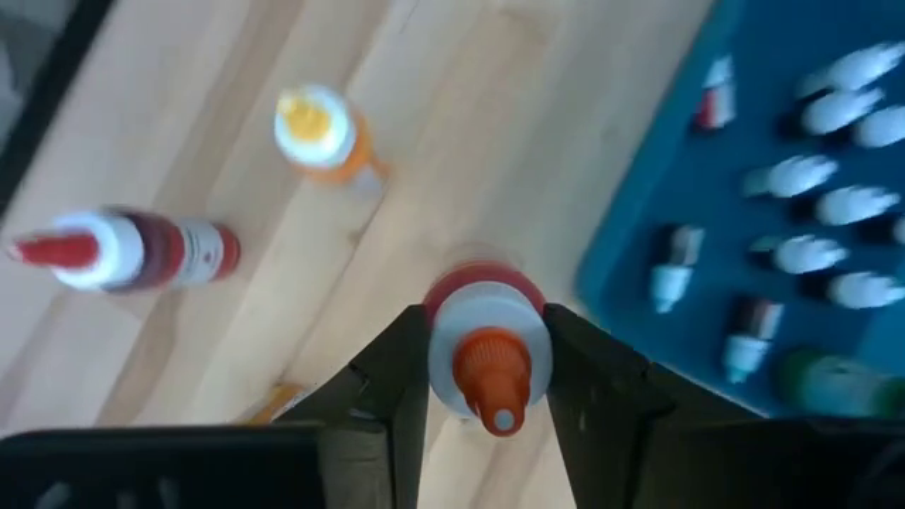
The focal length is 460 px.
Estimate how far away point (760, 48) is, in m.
0.26
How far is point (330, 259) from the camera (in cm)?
26.1
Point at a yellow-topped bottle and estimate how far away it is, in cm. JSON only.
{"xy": [321, 133], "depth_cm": 16.4}
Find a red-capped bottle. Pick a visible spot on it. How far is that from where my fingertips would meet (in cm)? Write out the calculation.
Where the fingertips would meet: pixel (493, 331), depth ≈ 10.9 cm
Red-capped bottle: pixel (118, 249), depth ≈ 16.7 cm
Ahead = object depth - fingertip depth = 16.7 - 10.9 = 5.8 cm
Right of the fingertips ≈ -13.2 cm
Down from the fingertips ≈ -2.0 cm
Distance = √(ahead² + right² + down²) = √(5.8² + (-13.2)² + (-2.0)²) = 14.6 cm
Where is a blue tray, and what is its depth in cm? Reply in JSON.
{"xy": [789, 37], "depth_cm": 26.2}
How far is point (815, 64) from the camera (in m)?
0.26
